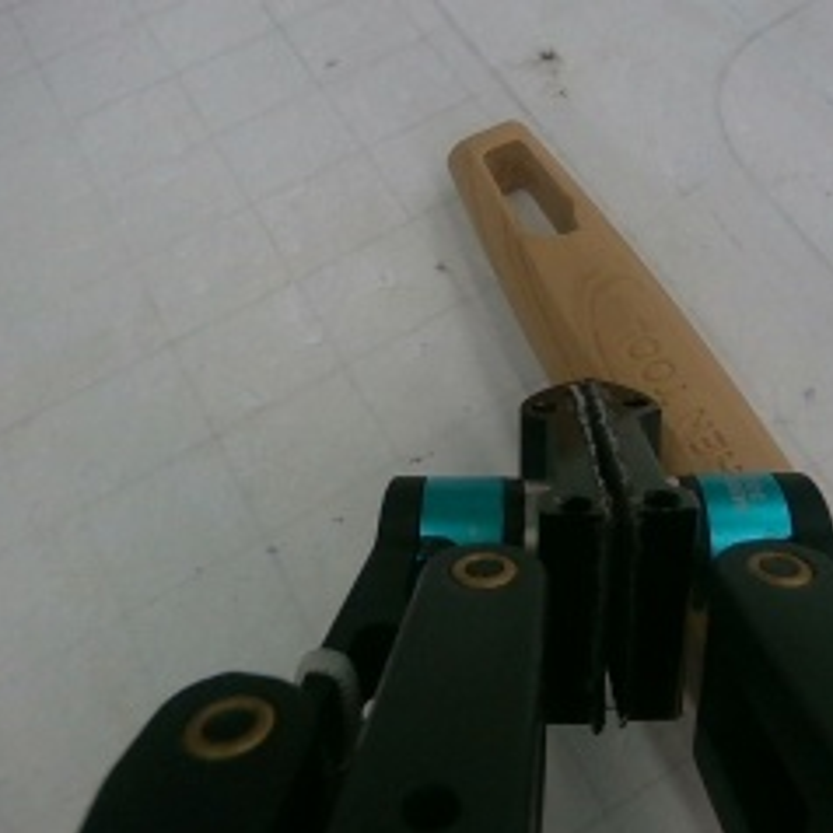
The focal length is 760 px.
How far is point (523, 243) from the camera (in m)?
0.118
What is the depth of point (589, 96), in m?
0.147
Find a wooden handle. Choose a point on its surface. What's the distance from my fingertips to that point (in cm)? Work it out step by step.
Where the fingertips would meet: pixel (563, 463), depth ≈ 11.2 cm
Wooden handle: pixel (610, 330), depth ≈ 10.4 cm
Ahead = object depth - fingertip depth = 10.4 - 11.2 = -0.8 cm
Right of the fingertips ≈ 0.6 cm
Down from the fingertips ≈ -1.9 cm
Distance = √(ahead² + right² + down²) = √((-0.8)² + 0.6² + (-1.9)²) = 2.1 cm
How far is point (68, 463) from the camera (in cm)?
12.3
